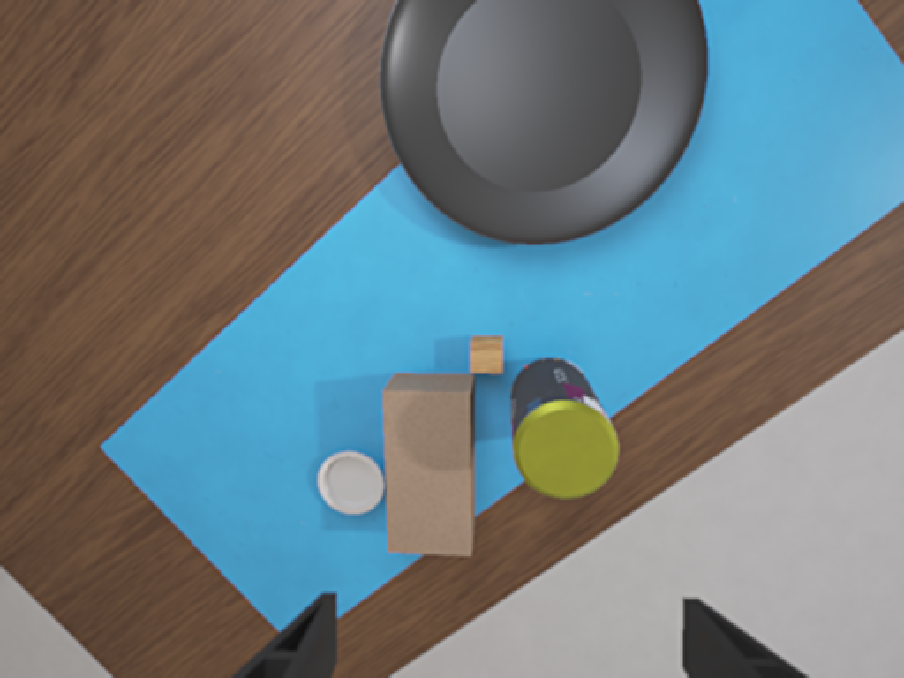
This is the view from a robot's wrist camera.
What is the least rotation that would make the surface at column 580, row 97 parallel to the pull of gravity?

90°.

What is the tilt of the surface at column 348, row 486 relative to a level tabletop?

0°.

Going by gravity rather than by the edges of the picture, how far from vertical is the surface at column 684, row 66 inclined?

61°.

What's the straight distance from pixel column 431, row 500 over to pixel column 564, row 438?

14.1cm.

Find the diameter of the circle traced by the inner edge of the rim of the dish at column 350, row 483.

5.0cm.

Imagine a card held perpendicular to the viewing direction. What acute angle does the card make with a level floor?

13°.

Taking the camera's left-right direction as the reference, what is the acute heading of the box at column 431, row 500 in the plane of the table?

89°.

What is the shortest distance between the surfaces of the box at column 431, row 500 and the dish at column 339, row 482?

1.2cm.

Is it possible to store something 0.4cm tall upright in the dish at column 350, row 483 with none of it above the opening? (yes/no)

Yes.

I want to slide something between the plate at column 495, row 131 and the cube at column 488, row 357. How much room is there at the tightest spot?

7.6cm.

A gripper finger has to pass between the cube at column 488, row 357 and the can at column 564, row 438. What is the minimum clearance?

1.4cm.

